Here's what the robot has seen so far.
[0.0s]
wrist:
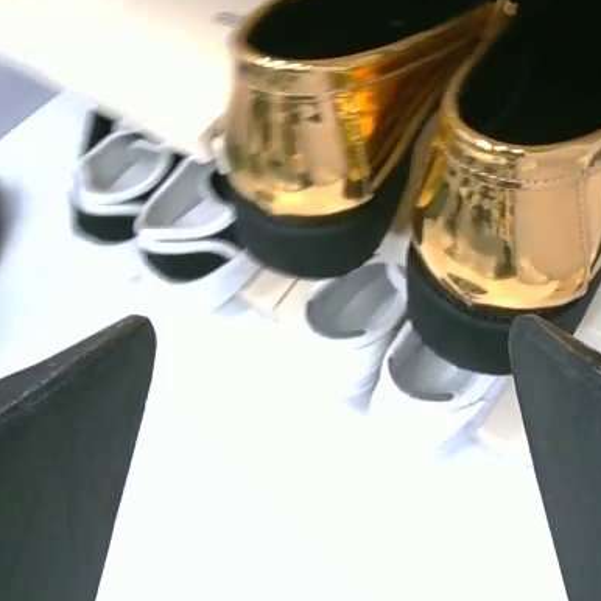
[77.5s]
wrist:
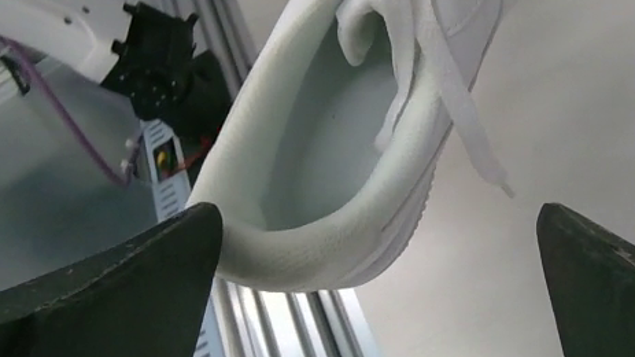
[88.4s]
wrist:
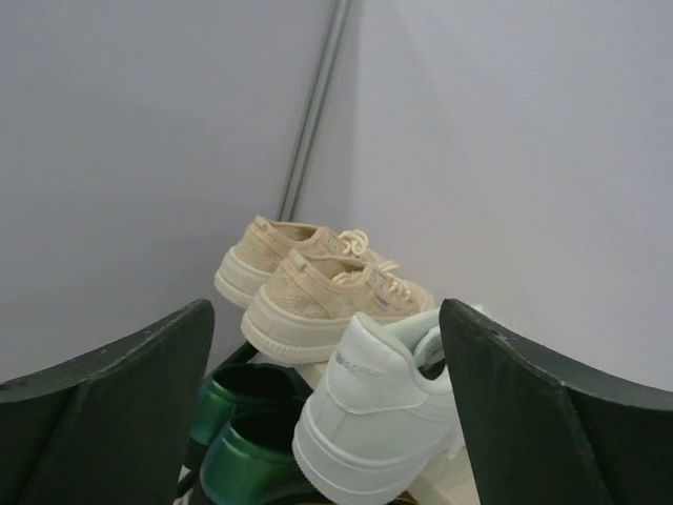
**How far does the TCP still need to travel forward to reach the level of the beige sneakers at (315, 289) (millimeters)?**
123

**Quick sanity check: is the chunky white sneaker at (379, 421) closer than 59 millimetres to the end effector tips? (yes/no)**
No

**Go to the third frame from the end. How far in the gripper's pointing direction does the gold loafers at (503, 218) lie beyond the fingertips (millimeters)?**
50

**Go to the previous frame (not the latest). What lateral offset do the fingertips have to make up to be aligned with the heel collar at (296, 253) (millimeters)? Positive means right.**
-23

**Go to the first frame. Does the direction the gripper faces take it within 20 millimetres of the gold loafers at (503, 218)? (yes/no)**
No

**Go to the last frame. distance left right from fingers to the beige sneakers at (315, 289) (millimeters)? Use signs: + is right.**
-13

